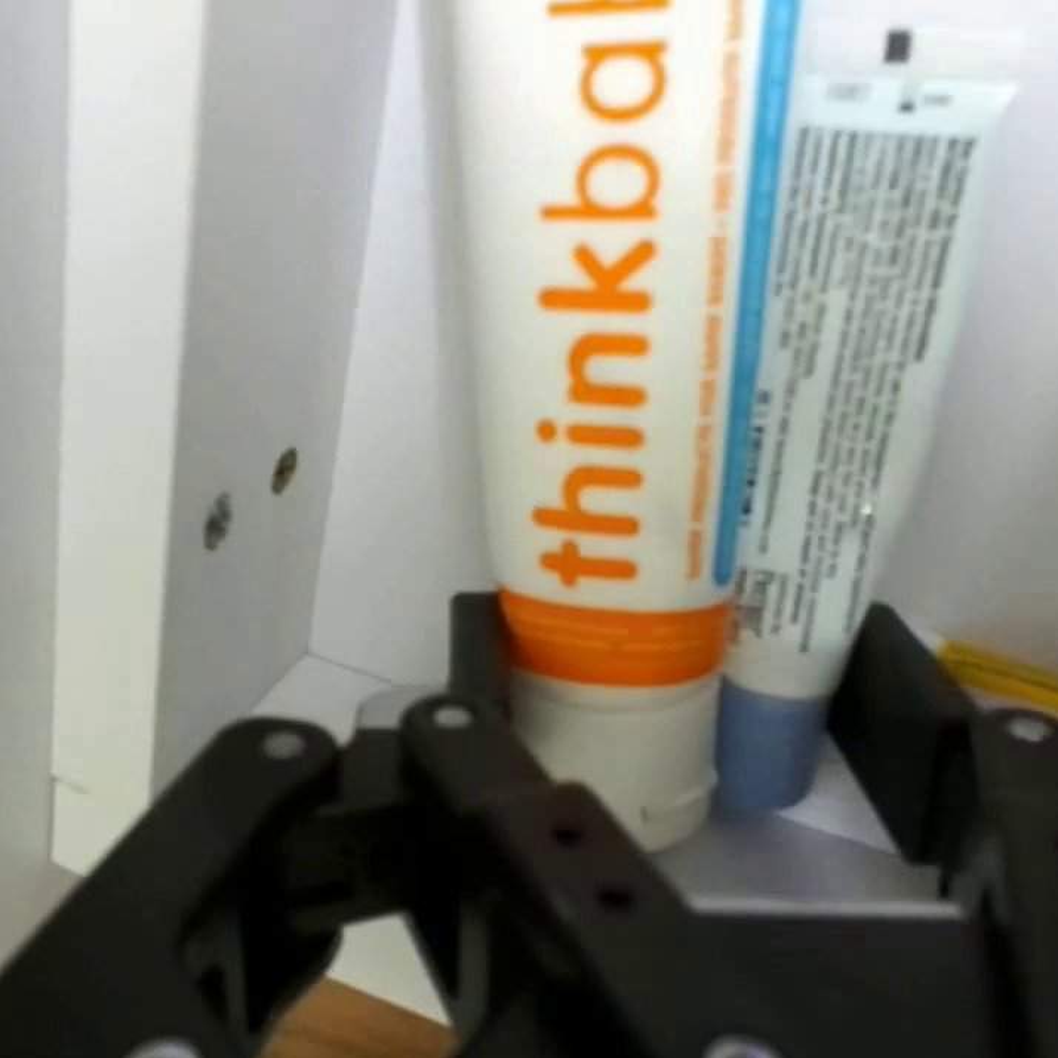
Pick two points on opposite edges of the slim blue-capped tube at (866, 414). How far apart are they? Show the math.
Real span ≈ 2.3 cm
Endpoints: (755, 398), (932, 425)
Apparent span = √((932 − 755)² + (425 − 398)²) = 179 px
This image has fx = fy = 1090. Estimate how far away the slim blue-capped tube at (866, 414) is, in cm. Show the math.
Depth = focal length × real span / apparent span = 1090 × 2.3 / 179 = 14.0 cm
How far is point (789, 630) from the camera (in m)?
0.158
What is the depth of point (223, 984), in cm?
9.4
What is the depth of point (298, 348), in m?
0.157
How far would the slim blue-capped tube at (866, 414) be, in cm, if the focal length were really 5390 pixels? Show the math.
Depth = focal length × real span / apparent span = 5390 × 2.3 / 179 = 69.3 cm
